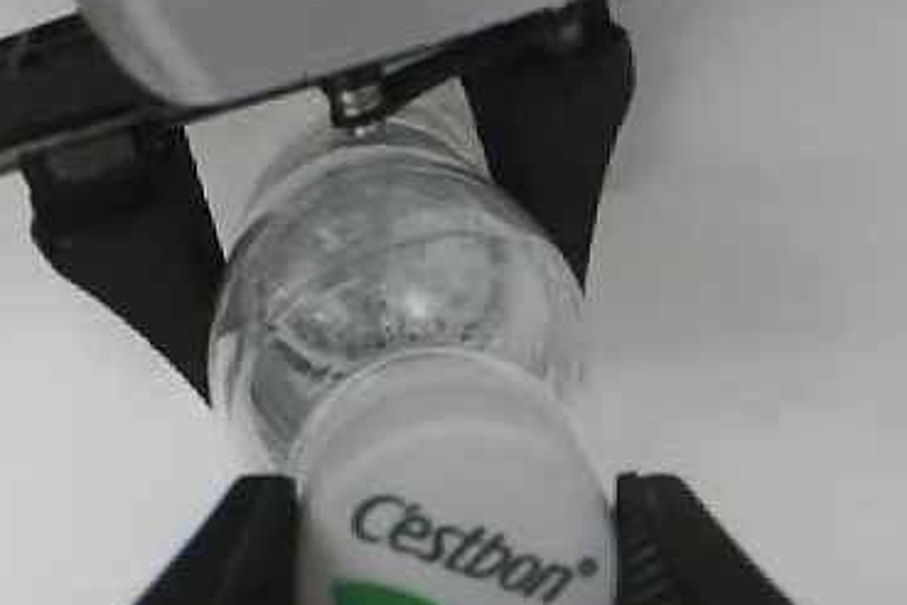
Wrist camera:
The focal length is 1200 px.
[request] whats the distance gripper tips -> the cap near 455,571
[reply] The cap near 455,571 is 11 millimeters away.
